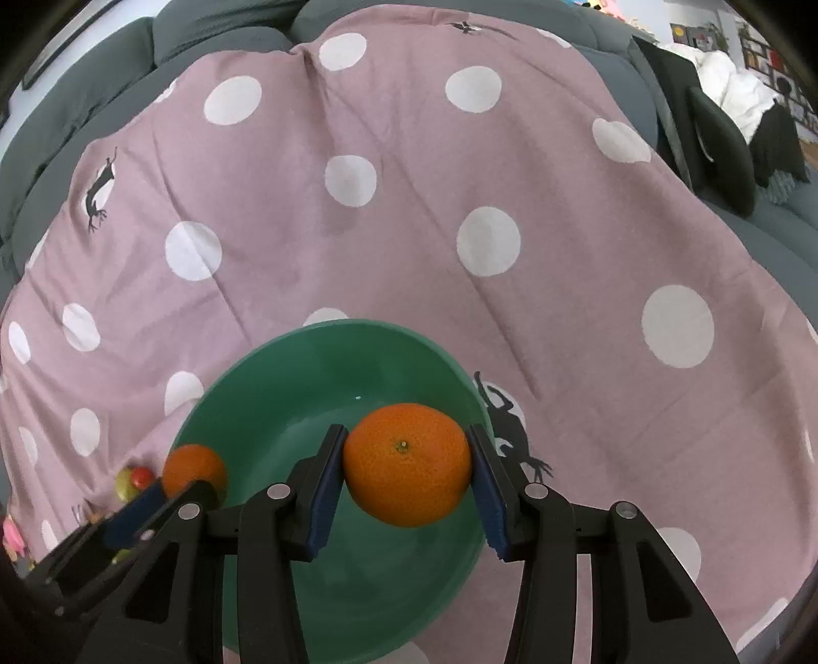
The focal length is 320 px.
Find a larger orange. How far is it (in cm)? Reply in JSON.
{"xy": [407, 459], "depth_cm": 8.9}
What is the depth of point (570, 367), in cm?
23.1
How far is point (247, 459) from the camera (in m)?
0.21
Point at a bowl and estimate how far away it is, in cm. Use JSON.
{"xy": [379, 582], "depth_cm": 15.3}
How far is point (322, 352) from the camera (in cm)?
21.8
